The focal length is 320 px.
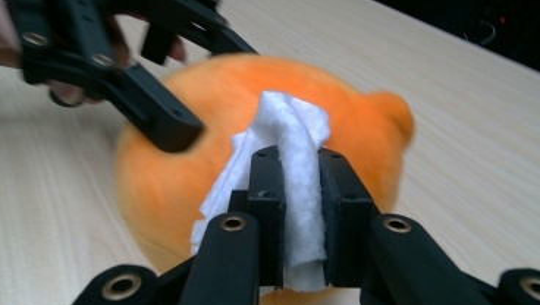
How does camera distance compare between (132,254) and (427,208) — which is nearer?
(132,254)

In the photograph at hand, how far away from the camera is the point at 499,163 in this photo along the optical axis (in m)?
0.277

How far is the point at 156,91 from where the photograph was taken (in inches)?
4.99

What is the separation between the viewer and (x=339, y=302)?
0.178 m

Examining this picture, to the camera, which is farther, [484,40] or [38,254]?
[484,40]

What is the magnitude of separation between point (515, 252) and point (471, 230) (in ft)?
0.090

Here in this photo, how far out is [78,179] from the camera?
22.0 centimetres

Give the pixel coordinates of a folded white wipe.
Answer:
[294, 164]

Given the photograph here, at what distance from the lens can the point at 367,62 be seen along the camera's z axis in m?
0.391

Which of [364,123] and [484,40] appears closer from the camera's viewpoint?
[364,123]

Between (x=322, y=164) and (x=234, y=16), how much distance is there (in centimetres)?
42.0

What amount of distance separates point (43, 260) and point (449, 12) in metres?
1.652

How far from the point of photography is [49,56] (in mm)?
122

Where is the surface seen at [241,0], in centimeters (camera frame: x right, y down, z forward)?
(-4.6, -24.1, 50.2)

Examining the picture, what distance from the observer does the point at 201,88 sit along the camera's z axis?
144 millimetres

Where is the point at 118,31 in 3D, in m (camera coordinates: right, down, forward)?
(-0.092, -0.073, 0.190)

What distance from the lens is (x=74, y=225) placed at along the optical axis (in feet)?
0.638

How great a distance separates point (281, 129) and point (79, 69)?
9.0 cm
